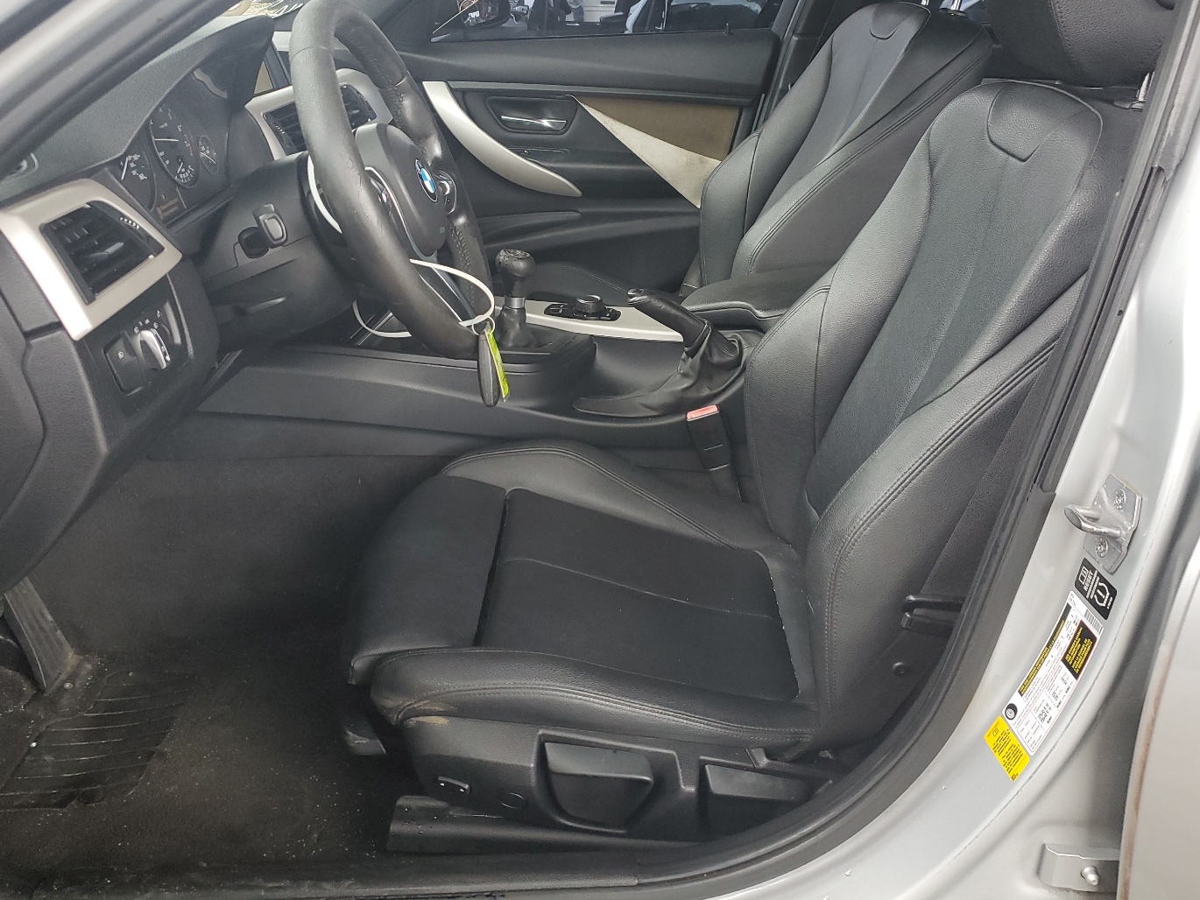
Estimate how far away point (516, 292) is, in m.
1.401
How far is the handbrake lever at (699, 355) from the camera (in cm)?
139.9
